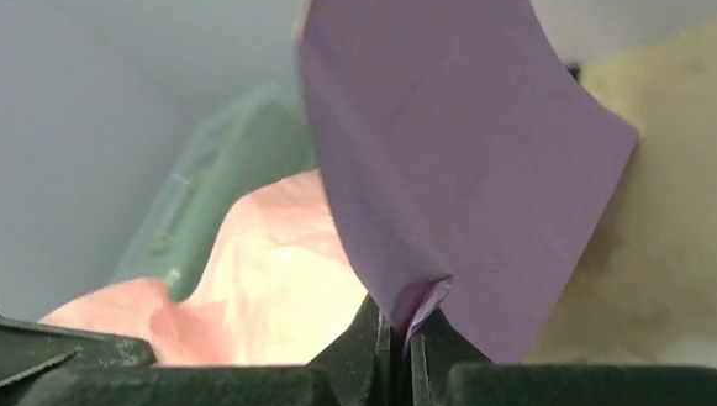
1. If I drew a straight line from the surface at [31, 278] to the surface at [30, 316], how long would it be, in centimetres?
Looks like 4.8 cm.
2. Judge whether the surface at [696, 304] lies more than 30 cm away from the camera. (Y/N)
Y
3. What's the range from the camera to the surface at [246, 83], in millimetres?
It's roughly 821 mm from the lens.
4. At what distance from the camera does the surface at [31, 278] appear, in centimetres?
72.0 cm or so.
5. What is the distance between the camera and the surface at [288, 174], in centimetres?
72.0 cm.
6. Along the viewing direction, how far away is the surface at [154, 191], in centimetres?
85.9 cm or so.
